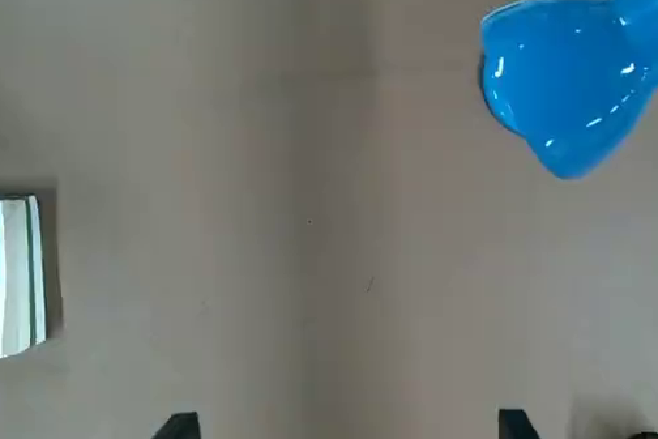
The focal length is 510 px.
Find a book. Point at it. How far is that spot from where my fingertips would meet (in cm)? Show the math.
Where the fingertips would meet: at (353, 413), depth ≈ 15.6 cm
Book: at (4, 299), depth ≈ 53.3 cm
Ahead = object depth - fingertip depth = 53.3 - 15.6 = 37.7 cm
Right of the fingertips ≈ -39.2 cm
Down from the fingertips ≈ 1.3 cm
Total distance = sqrt(ahead^2 + right^2 + down^2) = sqrt(37.7^2 + (-39.2)^2 + 1.3^2) = 54.4 cm
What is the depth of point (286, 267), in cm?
57.8
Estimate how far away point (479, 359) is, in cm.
58.0
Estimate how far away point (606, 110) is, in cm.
26.5
